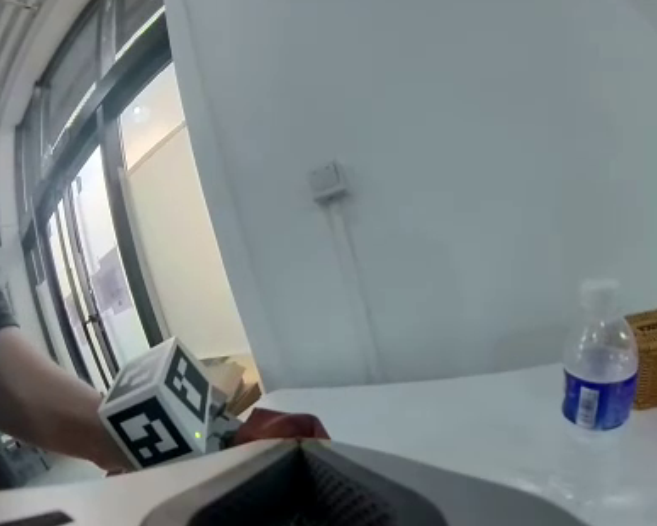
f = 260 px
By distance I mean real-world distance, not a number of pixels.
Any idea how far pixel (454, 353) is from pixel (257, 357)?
Estimated: 56.1 cm.
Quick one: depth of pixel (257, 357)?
Maybe 73.5 cm.
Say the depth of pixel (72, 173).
Somewhere near 147.5 cm.
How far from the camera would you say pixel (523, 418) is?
32.2 cm.
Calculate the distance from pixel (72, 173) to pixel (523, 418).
Somewhere around 280.9 cm.
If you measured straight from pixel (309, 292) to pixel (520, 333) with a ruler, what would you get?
My estimate is 53.6 cm.
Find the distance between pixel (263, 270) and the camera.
Depth: 71.0 cm.
